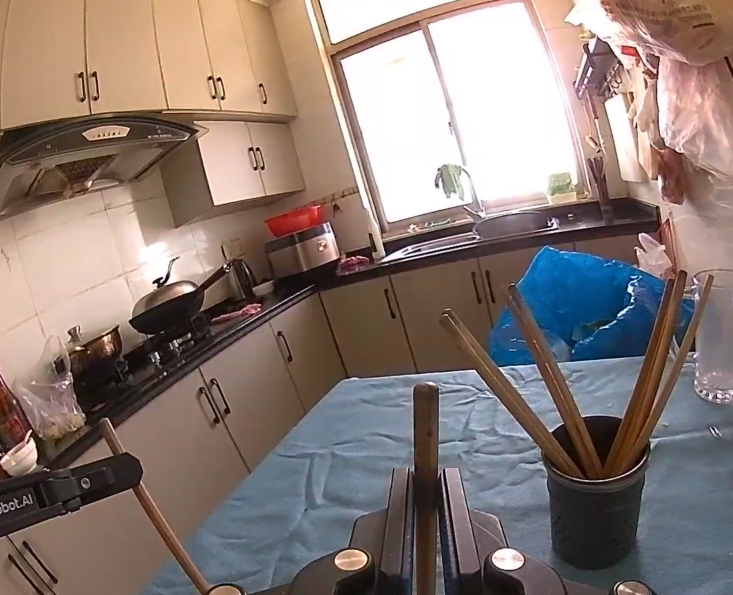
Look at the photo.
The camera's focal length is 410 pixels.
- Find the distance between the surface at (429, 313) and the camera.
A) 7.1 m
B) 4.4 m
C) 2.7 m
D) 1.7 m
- D
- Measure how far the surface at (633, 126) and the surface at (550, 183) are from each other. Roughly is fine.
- 0.7 m
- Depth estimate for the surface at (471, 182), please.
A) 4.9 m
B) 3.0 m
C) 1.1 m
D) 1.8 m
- D
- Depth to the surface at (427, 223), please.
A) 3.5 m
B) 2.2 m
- B
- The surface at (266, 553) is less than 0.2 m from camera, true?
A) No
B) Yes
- A
